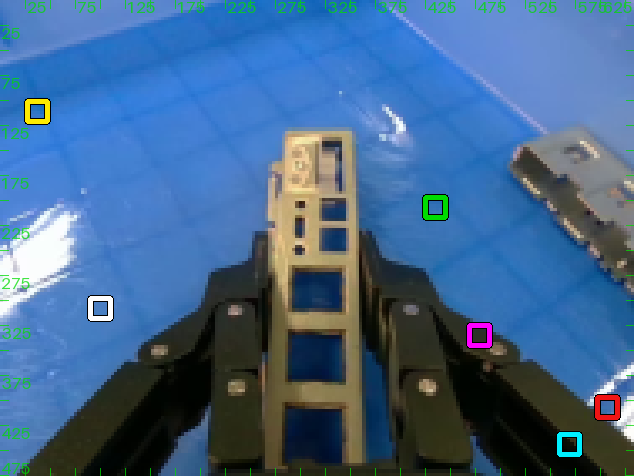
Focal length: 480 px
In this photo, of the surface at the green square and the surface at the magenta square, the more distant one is the surface at the green square.
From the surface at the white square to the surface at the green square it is 126 millimeters.
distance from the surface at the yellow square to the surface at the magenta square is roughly 191 millimeters
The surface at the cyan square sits 85 millimeters from the camera.
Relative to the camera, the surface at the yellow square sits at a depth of 195 millimeters.
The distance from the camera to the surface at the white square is 150 millimeters.
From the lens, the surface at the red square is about 152 millimeters away.
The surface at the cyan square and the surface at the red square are 83 millimeters apart.
